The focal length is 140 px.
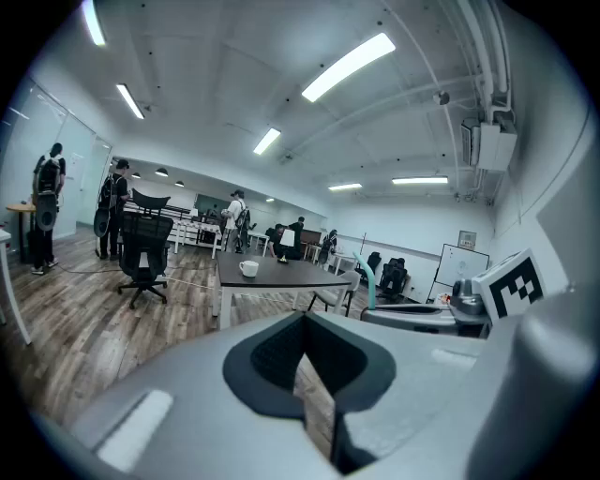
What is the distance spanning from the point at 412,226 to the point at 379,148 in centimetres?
225.9

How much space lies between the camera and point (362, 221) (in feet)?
14.980

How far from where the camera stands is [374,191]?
408.7 centimetres

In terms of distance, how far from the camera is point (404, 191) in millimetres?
3427

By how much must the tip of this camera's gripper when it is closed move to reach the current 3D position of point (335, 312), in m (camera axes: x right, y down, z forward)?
(0.347, 0.690, 1.272)

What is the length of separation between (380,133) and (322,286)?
2930 mm

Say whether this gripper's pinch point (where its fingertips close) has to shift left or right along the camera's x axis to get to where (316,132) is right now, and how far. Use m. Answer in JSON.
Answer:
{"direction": "right", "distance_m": 0.324}

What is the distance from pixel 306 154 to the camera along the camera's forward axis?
3.539 m

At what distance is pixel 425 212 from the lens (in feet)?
10.070

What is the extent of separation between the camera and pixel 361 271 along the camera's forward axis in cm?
402.8

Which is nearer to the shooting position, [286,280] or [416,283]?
[286,280]

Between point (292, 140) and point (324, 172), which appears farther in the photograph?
point (324, 172)

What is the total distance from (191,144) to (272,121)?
2.342m

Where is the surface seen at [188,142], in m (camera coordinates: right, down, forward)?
(-3.045, -2.693, 2.767)

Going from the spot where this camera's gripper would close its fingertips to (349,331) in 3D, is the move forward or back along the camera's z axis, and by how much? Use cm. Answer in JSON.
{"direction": "back", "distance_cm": 3.9}

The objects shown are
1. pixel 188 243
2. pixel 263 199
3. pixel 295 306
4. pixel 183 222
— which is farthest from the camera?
pixel 263 199

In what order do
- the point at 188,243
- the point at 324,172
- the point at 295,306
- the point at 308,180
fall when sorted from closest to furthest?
1. the point at 295,306
2. the point at 188,243
3. the point at 324,172
4. the point at 308,180

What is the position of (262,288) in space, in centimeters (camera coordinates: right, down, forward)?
(-24.0, 29.0, 84.8)

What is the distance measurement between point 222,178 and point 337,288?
4.089 metres

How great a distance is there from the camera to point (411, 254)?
3.309 meters

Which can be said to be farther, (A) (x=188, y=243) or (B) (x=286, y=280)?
(A) (x=188, y=243)

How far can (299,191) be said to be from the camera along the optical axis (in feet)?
16.076

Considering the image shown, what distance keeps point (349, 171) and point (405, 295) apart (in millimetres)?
3868

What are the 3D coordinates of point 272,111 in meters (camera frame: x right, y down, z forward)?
(-0.593, -2.686, 2.258)

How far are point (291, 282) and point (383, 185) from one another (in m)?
4.213

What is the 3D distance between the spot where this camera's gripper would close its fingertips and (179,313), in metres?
1.753

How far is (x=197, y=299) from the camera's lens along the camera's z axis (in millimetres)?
1464
